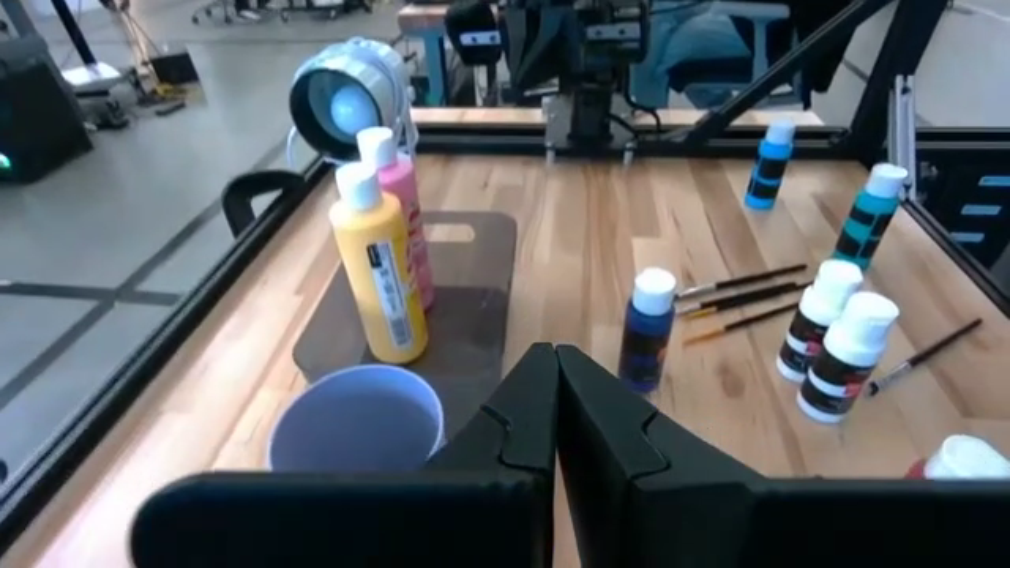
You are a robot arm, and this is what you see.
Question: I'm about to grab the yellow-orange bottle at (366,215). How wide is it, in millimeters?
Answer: Around 43 mm across.

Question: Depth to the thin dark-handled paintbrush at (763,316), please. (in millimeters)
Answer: Looks like 455 mm.

